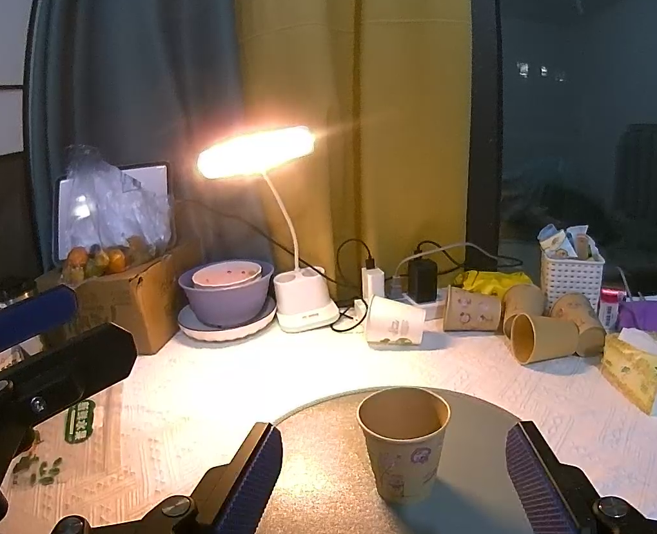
Is there a cardboard box in this image? Answer in JSON.
Answer: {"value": true}
What depth does the camera see the spot at pixel <90, 344> at (centimeters)? Answer in JSON.
Answer: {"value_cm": 10}
What depth does the camera see the spot at pixel <195, 260> at (centimeters)? Answer in JSON.
Answer: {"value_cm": 74}
Do you see a lit desk lamp anywhere? Answer in JSON.
Answer: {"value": true}
